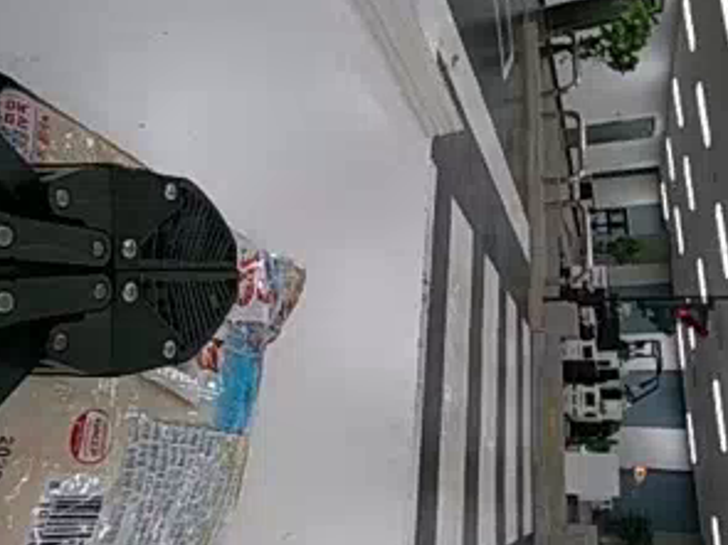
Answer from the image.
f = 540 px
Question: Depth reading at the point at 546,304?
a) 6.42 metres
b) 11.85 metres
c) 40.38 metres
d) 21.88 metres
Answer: a) 6.42 metres

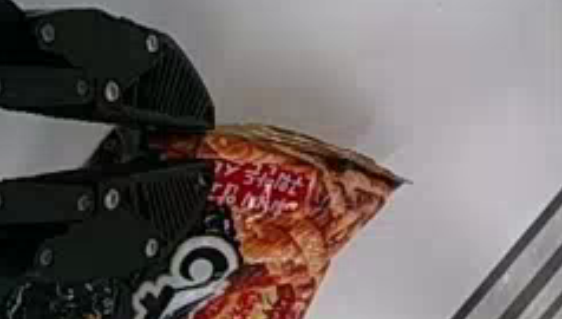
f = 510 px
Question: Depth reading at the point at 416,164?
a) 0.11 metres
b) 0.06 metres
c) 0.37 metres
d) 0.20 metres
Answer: c) 0.37 metres

